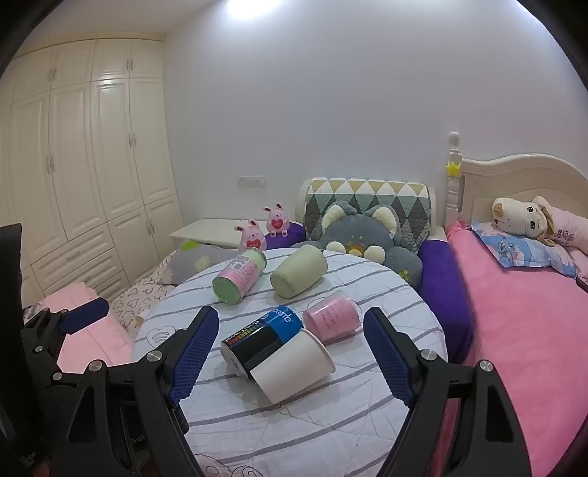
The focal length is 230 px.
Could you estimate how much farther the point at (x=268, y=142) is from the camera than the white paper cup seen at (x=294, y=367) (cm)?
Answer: 107.8 centimeters
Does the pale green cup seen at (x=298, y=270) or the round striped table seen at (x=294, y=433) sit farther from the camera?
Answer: the pale green cup
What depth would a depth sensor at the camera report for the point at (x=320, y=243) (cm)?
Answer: 103.2 centimeters
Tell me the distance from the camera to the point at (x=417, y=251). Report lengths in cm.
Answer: 91.5 centimeters
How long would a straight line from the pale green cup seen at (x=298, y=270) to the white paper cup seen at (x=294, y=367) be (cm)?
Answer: 21.0 centimeters
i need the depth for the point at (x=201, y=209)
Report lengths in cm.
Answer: 183.3 centimeters
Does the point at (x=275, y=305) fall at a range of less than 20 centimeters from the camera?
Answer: no
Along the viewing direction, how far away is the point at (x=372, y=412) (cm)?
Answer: 19.8 centimeters
